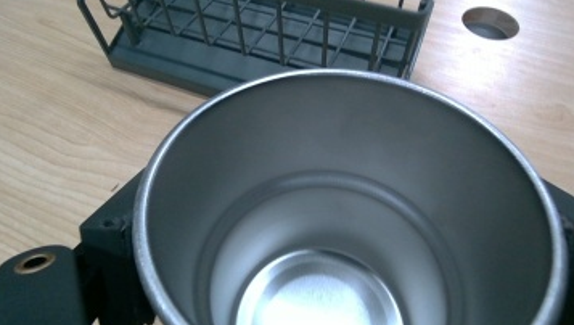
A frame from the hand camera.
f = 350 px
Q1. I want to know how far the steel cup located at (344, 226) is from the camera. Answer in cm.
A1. Around 11.3cm.

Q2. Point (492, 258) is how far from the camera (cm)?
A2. Around 7.6cm.

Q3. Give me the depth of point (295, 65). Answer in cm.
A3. Around 25.0cm.

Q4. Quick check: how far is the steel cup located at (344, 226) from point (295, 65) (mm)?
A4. Around 165mm.

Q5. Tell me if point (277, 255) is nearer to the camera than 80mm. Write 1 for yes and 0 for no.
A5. 0

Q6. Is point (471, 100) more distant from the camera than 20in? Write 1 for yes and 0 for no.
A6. 0

